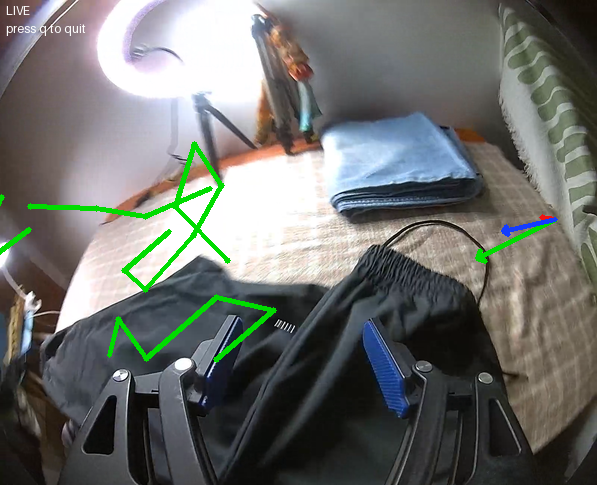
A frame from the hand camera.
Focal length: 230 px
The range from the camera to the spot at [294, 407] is 16.1 centimeters.
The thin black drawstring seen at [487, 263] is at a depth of 20.9 centimeters.
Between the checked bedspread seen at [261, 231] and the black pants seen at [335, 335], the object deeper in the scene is the checked bedspread.
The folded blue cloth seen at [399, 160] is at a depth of 30.0 centimeters.
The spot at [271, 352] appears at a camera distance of 19.2 centimeters.
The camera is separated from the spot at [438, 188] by 25.7 centimeters.
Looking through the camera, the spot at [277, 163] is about 42.9 centimeters away.
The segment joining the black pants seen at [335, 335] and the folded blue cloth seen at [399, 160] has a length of 26.8 centimeters.
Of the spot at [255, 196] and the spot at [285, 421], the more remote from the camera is the spot at [255, 196].
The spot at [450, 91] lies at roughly 32.0 centimeters from the camera.
